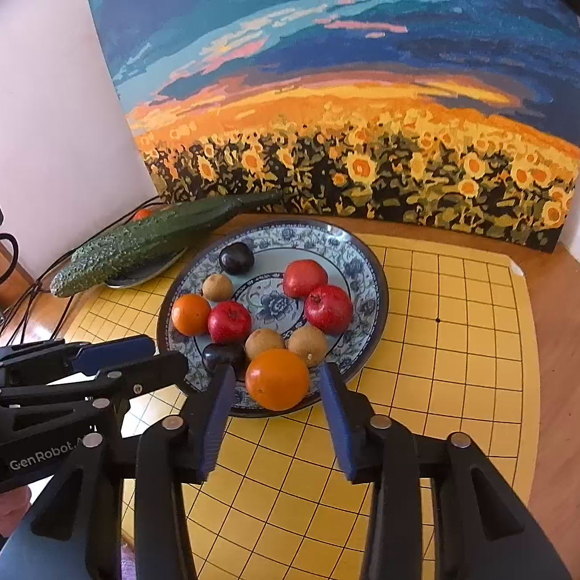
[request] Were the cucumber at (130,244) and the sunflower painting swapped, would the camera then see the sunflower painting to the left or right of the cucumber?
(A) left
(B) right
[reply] A
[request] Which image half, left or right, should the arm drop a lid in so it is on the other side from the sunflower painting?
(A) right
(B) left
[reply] B
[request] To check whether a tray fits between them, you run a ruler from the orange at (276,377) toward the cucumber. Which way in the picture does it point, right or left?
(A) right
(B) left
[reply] B
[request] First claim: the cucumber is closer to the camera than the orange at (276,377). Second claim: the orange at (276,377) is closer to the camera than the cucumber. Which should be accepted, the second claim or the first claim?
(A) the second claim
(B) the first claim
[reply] A
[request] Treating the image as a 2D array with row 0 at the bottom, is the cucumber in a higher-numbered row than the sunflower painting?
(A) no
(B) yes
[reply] A
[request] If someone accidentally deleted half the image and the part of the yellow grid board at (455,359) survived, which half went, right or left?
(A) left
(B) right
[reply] A
